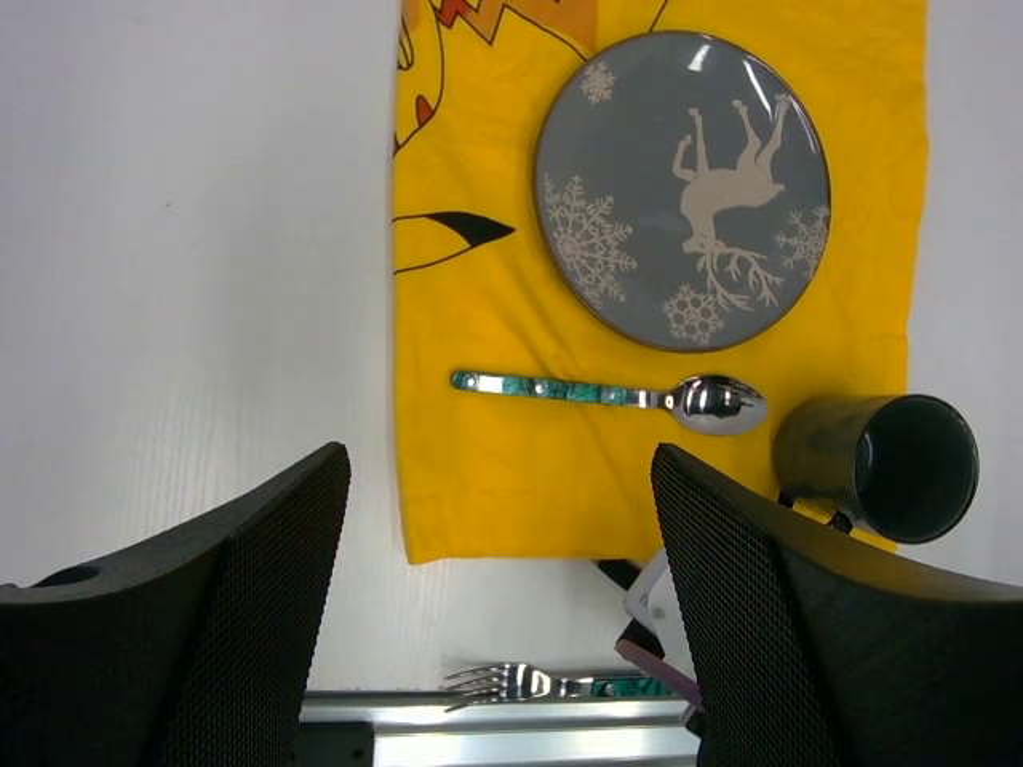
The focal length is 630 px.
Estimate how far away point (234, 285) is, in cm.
37.6
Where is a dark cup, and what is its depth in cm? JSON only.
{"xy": [892, 459], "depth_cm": 43.8}
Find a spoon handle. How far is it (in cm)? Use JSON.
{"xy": [467, 379], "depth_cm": 39.6}
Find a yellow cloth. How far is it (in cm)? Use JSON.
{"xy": [505, 475], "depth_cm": 40.3}
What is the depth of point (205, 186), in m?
0.373
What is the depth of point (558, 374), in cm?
40.9
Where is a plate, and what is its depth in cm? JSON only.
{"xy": [683, 192], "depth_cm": 42.6}
